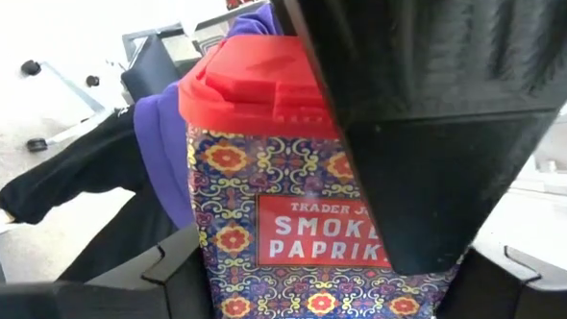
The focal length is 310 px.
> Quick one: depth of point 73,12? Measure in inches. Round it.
73
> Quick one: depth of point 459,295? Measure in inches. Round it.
3
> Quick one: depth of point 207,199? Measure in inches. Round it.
2
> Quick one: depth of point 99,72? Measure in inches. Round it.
75
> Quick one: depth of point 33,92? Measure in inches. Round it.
56
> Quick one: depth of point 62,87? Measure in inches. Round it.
63
